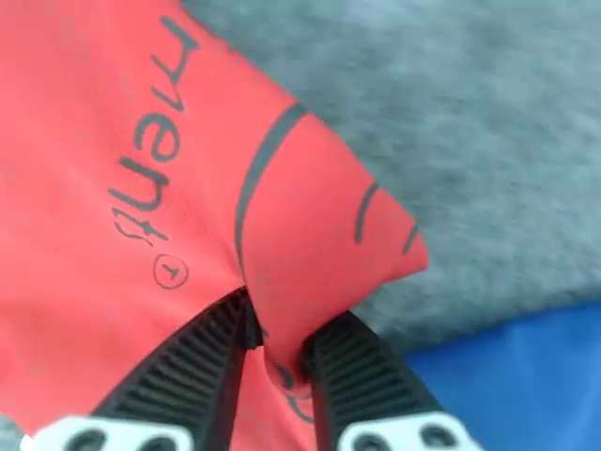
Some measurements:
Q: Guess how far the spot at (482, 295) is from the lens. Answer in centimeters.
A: The spot at (482, 295) sits about 16.3 cm away.
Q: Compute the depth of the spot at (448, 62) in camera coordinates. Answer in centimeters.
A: Close to 14.5 cm.
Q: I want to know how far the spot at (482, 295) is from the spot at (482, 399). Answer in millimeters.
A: Looks like 37 mm.
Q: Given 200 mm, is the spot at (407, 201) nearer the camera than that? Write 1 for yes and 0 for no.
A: 1
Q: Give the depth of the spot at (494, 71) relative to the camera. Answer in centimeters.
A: Around 14.6 cm.
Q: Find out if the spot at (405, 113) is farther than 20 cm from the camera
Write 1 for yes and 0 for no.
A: 0
